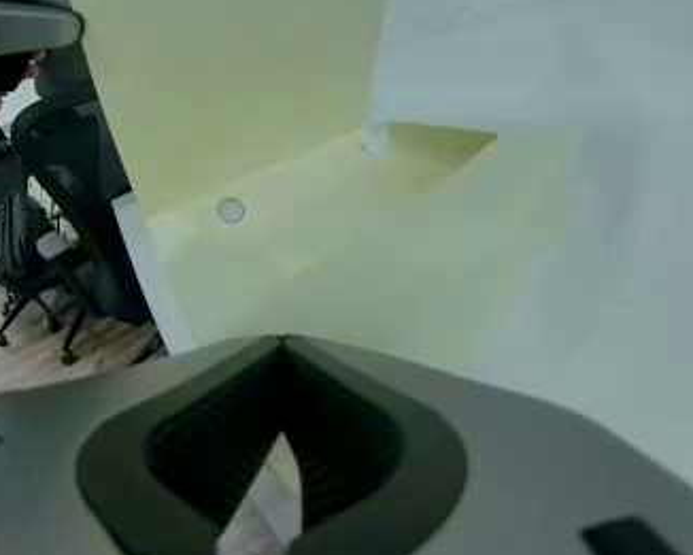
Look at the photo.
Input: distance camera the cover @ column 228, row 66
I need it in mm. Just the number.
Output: 222
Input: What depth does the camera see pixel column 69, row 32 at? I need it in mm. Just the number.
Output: 123
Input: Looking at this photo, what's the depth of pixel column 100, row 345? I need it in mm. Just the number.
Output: 1417
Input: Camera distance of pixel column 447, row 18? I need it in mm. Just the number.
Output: 440
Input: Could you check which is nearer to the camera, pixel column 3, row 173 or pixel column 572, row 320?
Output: pixel column 572, row 320
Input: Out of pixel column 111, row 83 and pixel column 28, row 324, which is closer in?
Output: pixel column 111, row 83
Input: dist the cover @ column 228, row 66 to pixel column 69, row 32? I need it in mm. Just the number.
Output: 134
